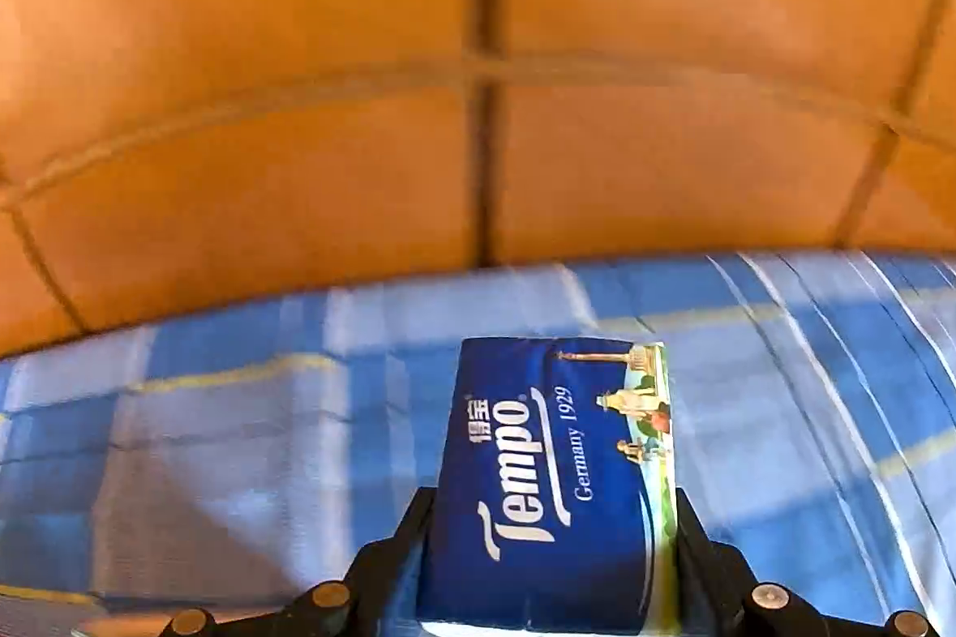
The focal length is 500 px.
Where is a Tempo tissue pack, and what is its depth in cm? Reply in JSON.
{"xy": [550, 542], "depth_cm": 9.3}
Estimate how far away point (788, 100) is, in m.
0.322
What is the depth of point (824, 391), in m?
0.338
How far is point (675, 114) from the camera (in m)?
0.320
